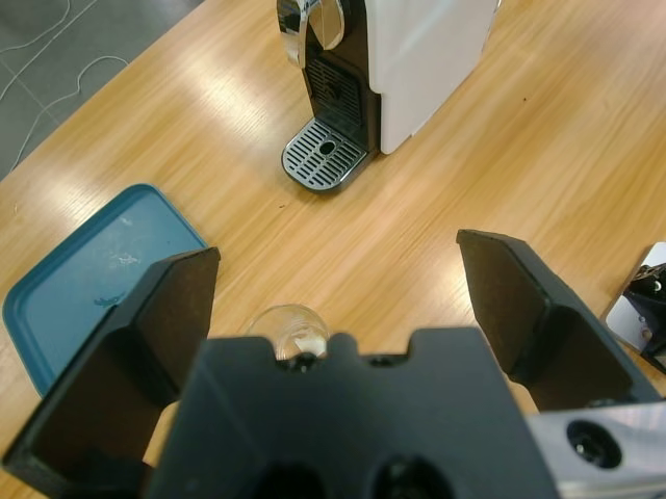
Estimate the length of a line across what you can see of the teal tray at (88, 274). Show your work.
Actual span ≈ 24.3 cm
Opposite edges: (18, 350), (173, 206)
Span in the image = sqrt((173 - 18)^2 + (350 - 206)^2) = 212 px
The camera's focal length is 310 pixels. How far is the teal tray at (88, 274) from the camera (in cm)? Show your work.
Distance = focal length * actual span / span in the image = 310 * 24.3 / 212 = 35.5 cm
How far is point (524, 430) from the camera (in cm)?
4.3
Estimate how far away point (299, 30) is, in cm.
21.7
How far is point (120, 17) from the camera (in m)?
1.677
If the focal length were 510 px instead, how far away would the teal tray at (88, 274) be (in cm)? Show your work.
Distance = focal length * actual span / span in the image = 510 * 24.3 / 212 = 58.5 cm
